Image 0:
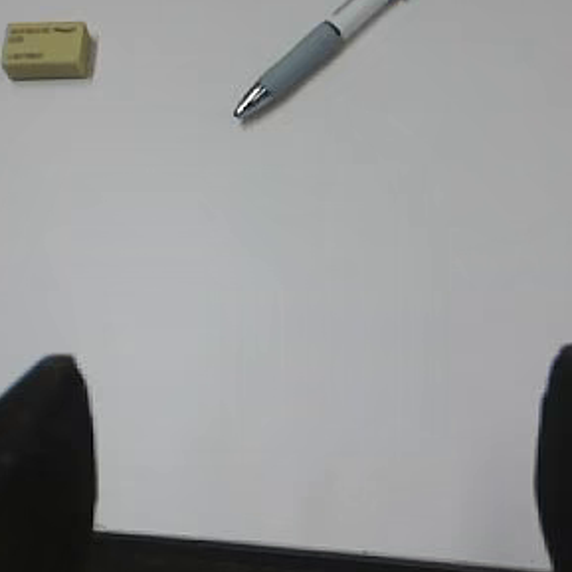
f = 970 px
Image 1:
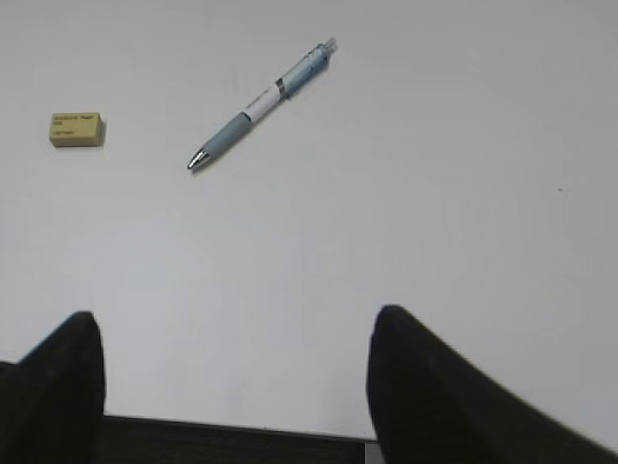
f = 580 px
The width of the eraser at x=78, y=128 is 2.3 cm.
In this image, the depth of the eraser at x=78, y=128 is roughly 38.6 cm.
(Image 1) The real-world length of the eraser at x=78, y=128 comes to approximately 3.6 cm.
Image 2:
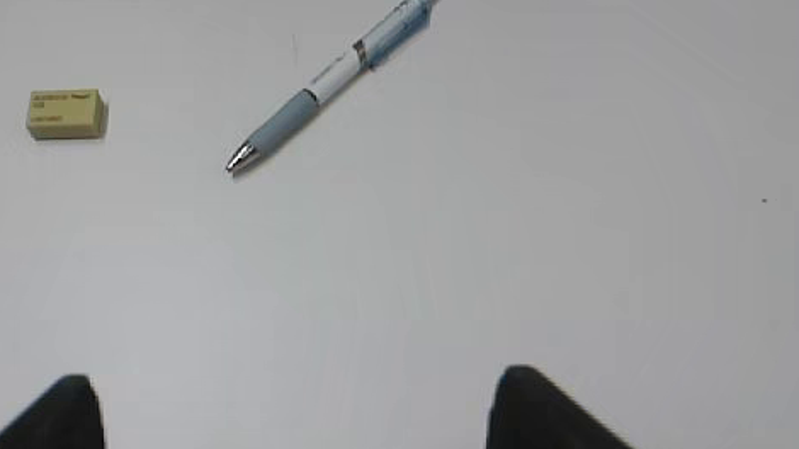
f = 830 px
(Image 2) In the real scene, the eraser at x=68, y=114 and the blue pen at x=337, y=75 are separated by 12.6 cm, point to point.
